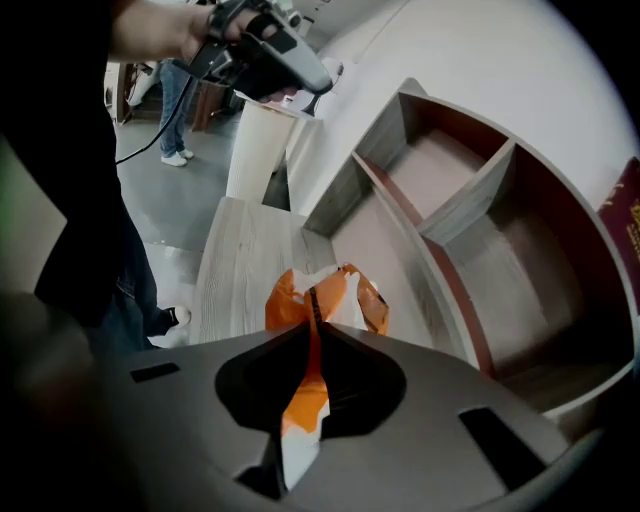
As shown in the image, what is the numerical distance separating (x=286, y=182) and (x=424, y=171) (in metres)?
1.503

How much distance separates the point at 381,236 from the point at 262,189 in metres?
0.937

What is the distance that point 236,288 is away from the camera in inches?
14.06

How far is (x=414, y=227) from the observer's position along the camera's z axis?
21.6cm

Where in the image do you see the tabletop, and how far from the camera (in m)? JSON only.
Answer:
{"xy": [240, 269], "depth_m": 0.391}

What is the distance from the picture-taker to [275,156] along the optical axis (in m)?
0.856

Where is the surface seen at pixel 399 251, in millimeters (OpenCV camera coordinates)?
(219, -1, 367)

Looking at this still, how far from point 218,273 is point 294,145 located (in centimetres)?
181.6

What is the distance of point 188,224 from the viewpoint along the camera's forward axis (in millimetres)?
790

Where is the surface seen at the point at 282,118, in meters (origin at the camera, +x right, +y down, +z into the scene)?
(-0.178, -0.705, 0.634)

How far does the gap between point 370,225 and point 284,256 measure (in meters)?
0.297

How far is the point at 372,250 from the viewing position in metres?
0.447

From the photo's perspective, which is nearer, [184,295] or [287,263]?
[287,263]

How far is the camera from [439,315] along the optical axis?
0.253m

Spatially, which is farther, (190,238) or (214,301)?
(190,238)

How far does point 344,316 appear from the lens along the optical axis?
109 mm

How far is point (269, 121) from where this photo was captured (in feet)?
2.055

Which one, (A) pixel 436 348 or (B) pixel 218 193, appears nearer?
(A) pixel 436 348

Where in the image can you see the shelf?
(470, 199)
